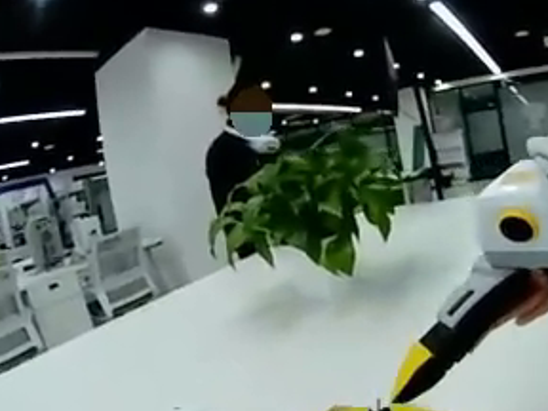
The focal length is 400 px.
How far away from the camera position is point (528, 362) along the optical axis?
14.73 inches

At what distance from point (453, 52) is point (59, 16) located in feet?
16.167

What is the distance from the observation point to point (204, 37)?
3814 millimetres

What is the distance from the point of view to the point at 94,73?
4.299 meters

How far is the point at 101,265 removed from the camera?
2711 millimetres

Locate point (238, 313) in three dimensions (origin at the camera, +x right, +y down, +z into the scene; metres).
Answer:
(-0.083, 0.232, 0.861)

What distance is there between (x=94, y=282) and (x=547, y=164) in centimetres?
290.1

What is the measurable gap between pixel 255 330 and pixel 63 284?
215.8 centimetres

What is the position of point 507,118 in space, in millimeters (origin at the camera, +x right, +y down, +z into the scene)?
(3227, -1289, 4900)

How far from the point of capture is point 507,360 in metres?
0.397

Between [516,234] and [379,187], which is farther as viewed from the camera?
[379,187]

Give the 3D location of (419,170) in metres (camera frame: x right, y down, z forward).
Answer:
(0.792, -0.200, 2.097)

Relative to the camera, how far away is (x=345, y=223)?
74.1 centimetres

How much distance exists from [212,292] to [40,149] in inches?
231.50

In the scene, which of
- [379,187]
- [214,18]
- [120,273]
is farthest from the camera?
[214,18]

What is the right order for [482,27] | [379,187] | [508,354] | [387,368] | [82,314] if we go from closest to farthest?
[508,354] < [387,368] < [379,187] < [82,314] < [482,27]

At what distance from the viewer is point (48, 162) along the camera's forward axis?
5555 millimetres

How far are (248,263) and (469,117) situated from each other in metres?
4.890

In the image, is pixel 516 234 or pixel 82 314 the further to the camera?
pixel 82 314

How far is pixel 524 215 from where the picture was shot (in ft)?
0.673

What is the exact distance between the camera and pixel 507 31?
4545mm

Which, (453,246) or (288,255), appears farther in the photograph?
(288,255)

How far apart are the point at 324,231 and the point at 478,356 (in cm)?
38.3
